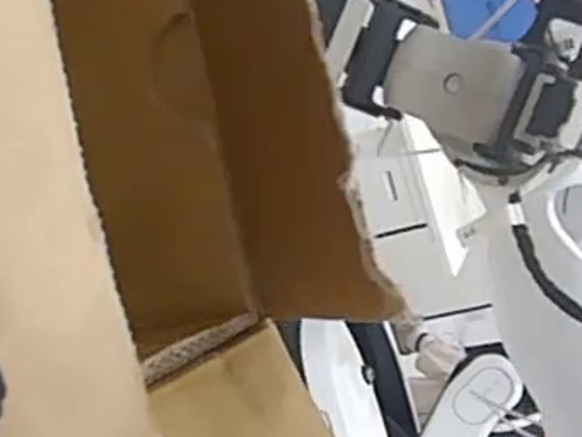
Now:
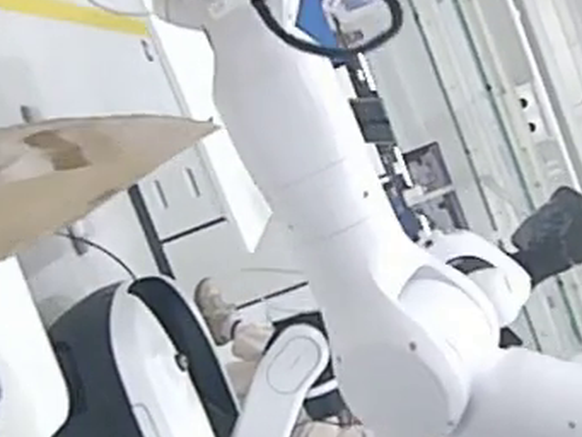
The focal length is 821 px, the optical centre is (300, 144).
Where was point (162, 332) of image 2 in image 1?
[351, 339]
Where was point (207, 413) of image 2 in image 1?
[387, 430]
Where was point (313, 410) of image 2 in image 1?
out of view
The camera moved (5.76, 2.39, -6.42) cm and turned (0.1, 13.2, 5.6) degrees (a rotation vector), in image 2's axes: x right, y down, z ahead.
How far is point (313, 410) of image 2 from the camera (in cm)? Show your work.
Match in image 1: out of view, so can't triangulate
Depth by eye ~ 217.7 cm
